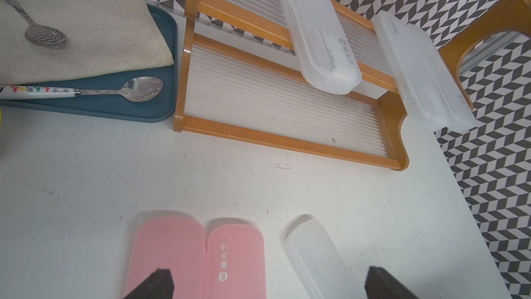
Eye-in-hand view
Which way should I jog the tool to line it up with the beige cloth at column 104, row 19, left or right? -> left
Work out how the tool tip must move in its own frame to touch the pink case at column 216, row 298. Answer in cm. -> 5.0 cm left, 16.3 cm down, 8.3 cm forward
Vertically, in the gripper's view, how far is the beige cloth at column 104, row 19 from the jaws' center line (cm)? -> 12.0 cm up
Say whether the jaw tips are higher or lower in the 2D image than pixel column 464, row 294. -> higher
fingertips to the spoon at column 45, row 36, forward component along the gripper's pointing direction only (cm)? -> 23.2 cm
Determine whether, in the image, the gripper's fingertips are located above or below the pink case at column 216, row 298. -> above
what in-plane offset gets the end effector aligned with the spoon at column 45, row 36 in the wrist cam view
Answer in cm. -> 26.8 cm left, 9.7 cm up
